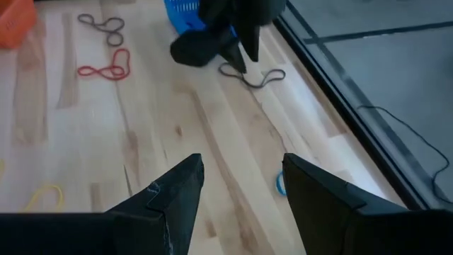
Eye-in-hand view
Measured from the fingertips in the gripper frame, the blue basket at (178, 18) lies 3.8 in left, 3.6 in up and 14.2 in forward.
